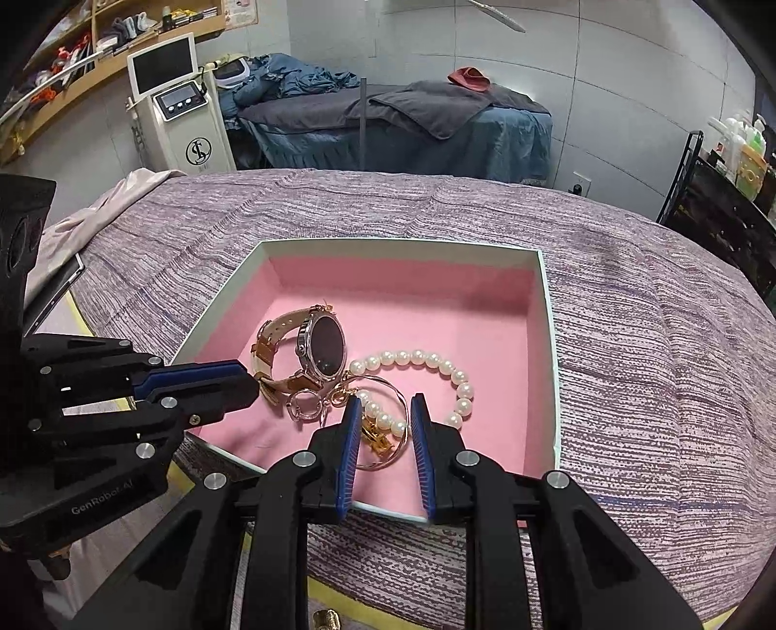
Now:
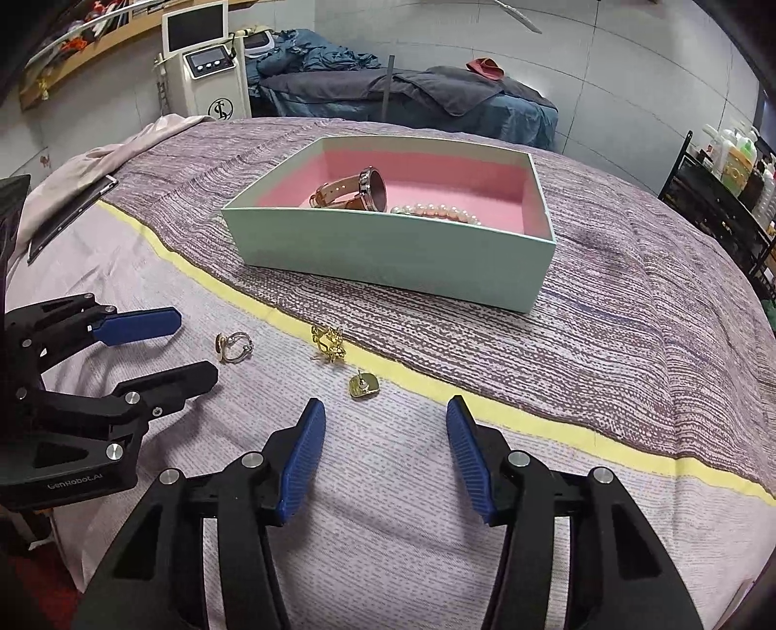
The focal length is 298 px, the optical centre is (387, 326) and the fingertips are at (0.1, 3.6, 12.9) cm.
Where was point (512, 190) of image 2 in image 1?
[515, 296]
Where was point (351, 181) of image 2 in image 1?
[298, 315]
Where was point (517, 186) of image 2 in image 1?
[522, 293]
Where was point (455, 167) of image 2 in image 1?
[439, 273]
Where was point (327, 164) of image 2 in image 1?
[277, 274]
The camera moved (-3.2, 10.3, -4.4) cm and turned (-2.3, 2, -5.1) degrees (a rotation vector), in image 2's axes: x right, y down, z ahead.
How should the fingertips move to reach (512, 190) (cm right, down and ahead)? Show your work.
Match in image 1: (515, 296)
Lens distortion: too large to triangulate
Depth by eye: about 22.8 cm
Right of the camera: about 11.1 cm
Down from the camera: about -12.0 cm
From the fingertips = (right, down, depth) - fingertips = (11.1, -12.0, 22.8) - (0.1, 3.6, 12.9) = (11.0, -15.6, 9.9) cm
Would the fingertips close on that exact spot? no
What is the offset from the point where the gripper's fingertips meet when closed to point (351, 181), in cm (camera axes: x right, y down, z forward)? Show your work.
Match in image 1: (298, 315)
Lens distortion: too large to triangulate
Depth by eye: about 23.0 cm
Right of the camera: about -3.1 cm
Down from the camera: about -12.3 cm
From the fingertips = (right, down, depth) - fingertips = (-3.1, -12.3, 23.0) - (0.1, 3.6, 12.9) = (-3.2, -15.9, 10.1) cm
Would the fingertips close on that exact spot? no
